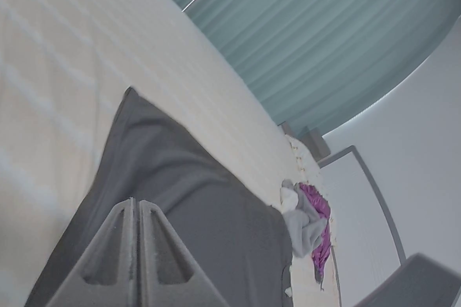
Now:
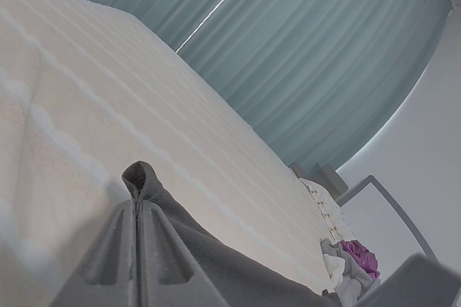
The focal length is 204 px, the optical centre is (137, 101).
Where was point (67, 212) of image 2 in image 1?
[111, 89]
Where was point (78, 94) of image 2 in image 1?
[111, 43]
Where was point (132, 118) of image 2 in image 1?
[139, 58]
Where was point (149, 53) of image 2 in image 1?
[156, 13]
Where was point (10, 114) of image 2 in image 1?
[85, 51]
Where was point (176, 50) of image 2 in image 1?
[184, 8]
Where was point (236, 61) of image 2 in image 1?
[239, 22]
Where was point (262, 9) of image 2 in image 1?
out of view
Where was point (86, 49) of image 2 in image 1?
[112, 14]
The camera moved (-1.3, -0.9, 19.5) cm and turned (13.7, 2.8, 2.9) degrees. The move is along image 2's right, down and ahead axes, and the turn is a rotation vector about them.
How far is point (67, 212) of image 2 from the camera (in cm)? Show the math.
Match in image 1: (111, 89)
Lens distortion: too large to triangulate
Depth by eye ≈ 10.9 cm
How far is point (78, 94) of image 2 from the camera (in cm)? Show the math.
Match in image 1: (111, 43)
Lens distortion: small
Corrected for the turn = (111, 43) rotated by (-13.7, -2.8, -2.9) degrees = (100, 95)
Disparity in x = 100 − 78 = 22 px
Pixels from centre = 100 − 137 = -37 px
Depth = (focal length × move right − pixels from centre × move ahead) / disparity = (204 × (-1.3) − (-37) × 19.5) / 22 = (-265.2 − (-721.5)) / 22 = 456.3 / 22 = 20.7 cm
